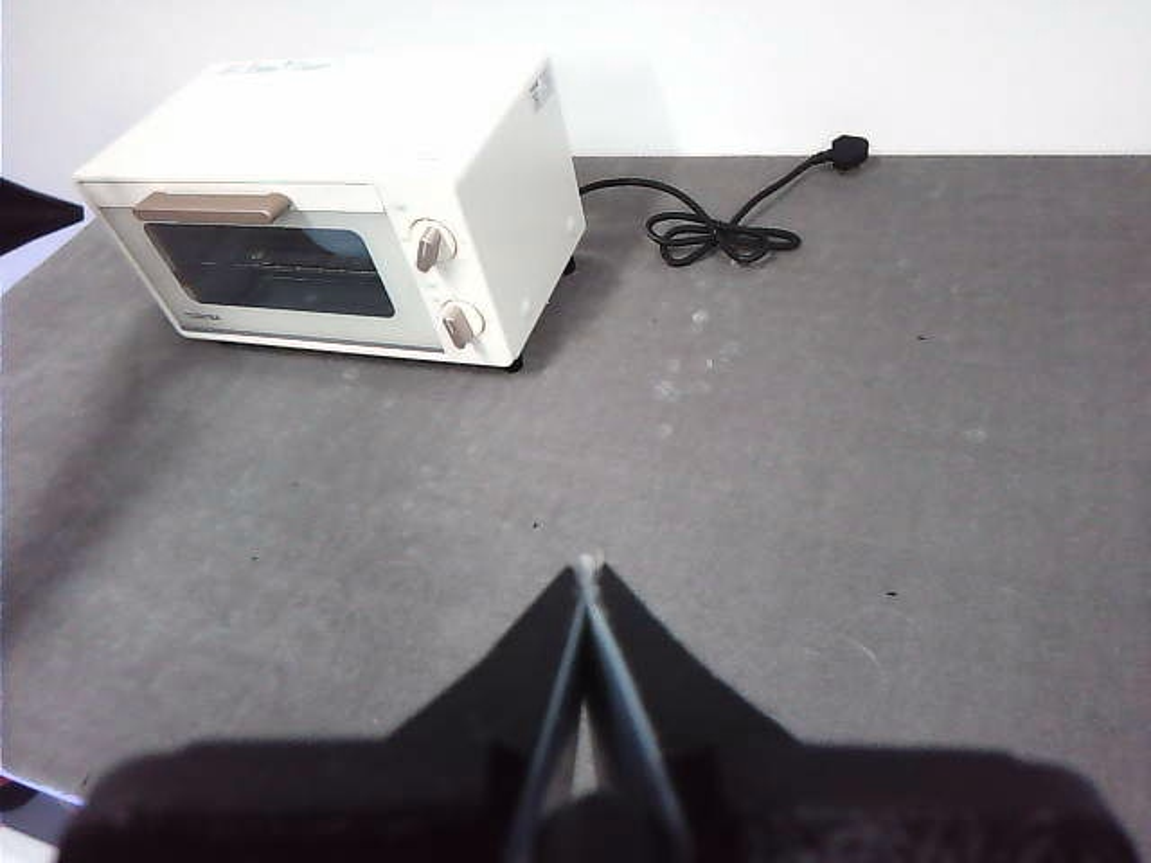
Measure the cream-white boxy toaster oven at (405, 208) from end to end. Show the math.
Physical size ≈ 41.2 cm
Edges: (96, 208), (581, 208)
Apparent size = 581 - 96 = 485 px
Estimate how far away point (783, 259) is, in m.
0.76
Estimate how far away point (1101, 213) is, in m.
0.72
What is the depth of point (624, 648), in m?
0.10
